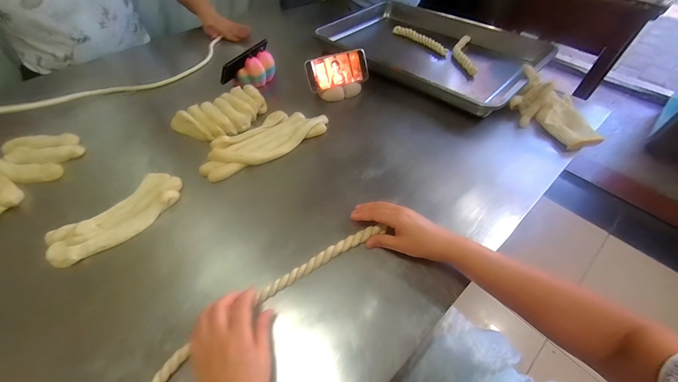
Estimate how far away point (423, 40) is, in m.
0.864
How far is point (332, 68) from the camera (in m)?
0.687
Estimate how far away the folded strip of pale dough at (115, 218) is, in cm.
47.5
